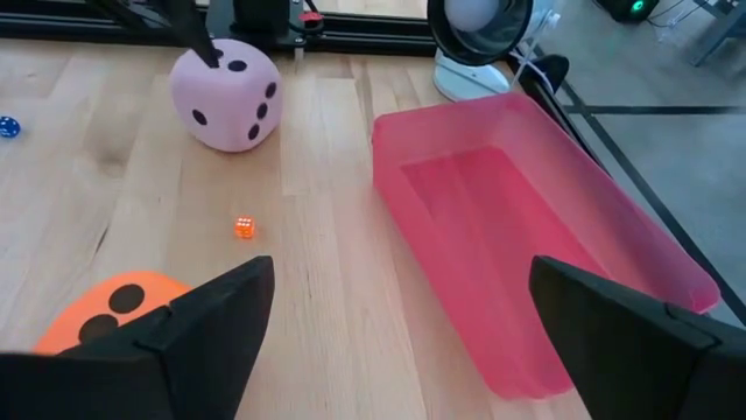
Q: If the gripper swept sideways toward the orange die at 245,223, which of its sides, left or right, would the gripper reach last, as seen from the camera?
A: left
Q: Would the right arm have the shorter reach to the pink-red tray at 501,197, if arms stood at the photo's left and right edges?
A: yes
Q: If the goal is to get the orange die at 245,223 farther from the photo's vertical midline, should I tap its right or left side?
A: right
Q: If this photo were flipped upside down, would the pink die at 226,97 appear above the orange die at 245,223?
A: no
